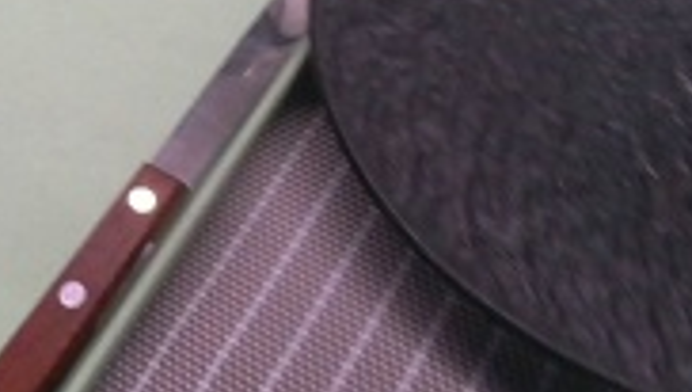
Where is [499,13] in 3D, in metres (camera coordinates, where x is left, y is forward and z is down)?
(-0.039, 0.215, -0.047)

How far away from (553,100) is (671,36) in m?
0.038

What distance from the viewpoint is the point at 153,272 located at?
191 mm

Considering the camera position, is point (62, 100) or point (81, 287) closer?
point (81, 287)

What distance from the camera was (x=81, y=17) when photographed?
9.19 inches

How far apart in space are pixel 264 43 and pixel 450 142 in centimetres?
6.4

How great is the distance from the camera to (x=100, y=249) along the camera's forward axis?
0.623ft

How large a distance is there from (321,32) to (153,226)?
0.062 meters

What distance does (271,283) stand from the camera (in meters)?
0.196

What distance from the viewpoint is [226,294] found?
19.5 centimetres

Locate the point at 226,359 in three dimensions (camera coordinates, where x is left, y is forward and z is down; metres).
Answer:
(0.028, 0.188, 0.037)

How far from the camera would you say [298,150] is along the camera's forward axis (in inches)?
8.42

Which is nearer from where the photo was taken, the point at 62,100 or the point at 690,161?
the point at 690,161

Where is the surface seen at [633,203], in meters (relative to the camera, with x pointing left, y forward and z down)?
(-0.063, 0.190, 0.001)

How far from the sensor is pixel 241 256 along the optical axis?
0.655 feet

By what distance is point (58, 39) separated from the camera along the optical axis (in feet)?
0.754

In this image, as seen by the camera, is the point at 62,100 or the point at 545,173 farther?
the point at 62,100

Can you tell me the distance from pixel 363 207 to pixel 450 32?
1.94 inches

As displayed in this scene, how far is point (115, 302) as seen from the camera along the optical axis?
0.189 meters

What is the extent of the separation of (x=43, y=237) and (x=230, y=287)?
1.94 inches
